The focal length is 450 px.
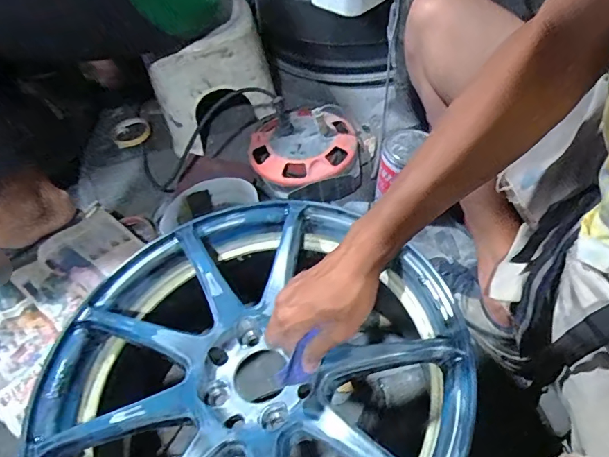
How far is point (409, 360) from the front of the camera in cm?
43.5

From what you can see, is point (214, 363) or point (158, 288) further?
point (158, 288)

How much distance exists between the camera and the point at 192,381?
469 mm

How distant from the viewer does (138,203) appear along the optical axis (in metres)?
0.878

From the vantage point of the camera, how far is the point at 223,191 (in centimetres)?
80.3

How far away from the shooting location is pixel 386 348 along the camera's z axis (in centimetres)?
44.3

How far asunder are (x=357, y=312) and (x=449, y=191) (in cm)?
13.2

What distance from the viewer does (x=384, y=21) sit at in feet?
3.152

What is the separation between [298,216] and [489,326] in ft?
0.982

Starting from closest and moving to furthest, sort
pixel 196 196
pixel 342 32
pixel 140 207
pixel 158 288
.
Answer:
pixel 158 288, pixel 196 196, pixel 140 207, pixel 342 32

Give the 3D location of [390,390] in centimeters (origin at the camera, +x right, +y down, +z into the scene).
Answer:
(12.1, 22.5, 60.8)

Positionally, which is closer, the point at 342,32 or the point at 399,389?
the point at 399,389

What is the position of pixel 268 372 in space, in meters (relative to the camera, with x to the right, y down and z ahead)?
(-0.049, 0.211, 0.667)

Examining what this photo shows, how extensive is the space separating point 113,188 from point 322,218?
511mm

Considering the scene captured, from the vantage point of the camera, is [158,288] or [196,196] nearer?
[158,288]

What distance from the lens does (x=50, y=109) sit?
2.985 feet

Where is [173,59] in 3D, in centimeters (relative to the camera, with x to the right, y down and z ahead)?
(-21.9, -29.1, 80.6)

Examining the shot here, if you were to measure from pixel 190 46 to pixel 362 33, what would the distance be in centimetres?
38.1

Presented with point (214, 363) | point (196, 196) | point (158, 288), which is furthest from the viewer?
point (196, 196)

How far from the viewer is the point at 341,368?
1.478 ft

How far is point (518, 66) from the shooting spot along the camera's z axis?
32.8 centimetres

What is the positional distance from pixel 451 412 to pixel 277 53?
0.878 metres

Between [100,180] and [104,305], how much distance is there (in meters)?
0.451
